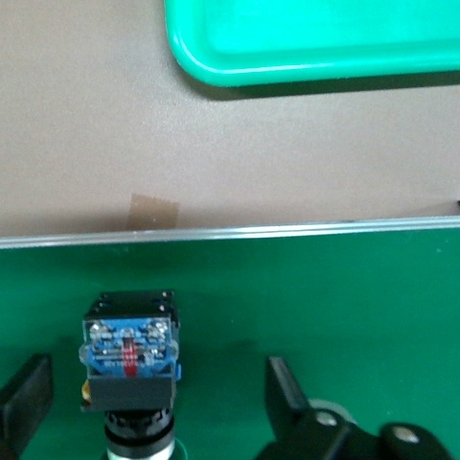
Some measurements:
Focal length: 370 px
- L/R offset from the jaws to the green tray @ column 227, row 42: 35 millimeters right.
- forward distance from the jaw tips along the gripper's axis to the green tray @ column 227, row 42: 63 millimeters.
